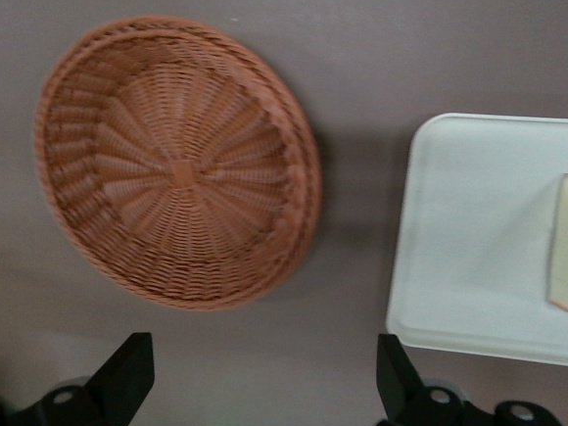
1. Of the point at column 497, row 108 and the point at column 100, row 355, which lies nearer to the camera?
[A] the point at column 497, row 108
[B] the point at column 100, row 355
A
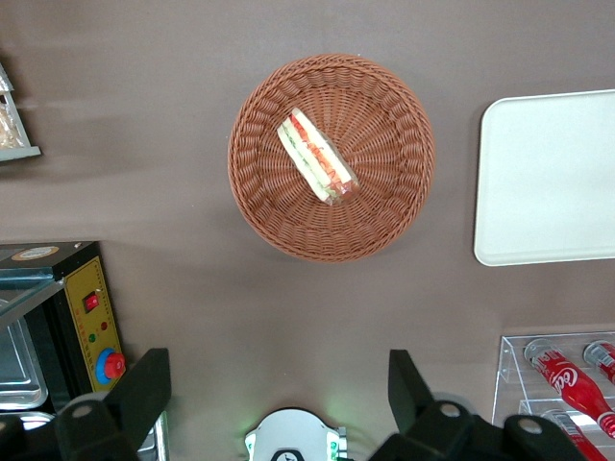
2. Of the point at column 246, row 432 and the point at column 48, row 18, which lies nearer to the camera?
[A] the point at column 246, row 432
[B] the point at column 48, row 18
B
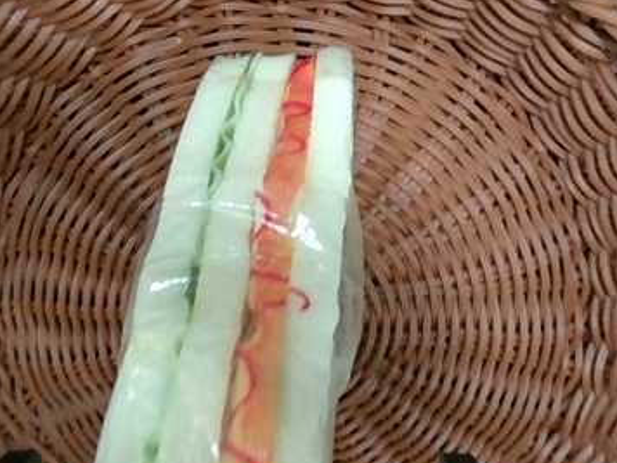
3. Of the point at column 75, row 139 and the point at column 214, row 361, which lies nearer to the camera?
[A] the point at column 75, row 139
[B] the point at column 214, row 361
B
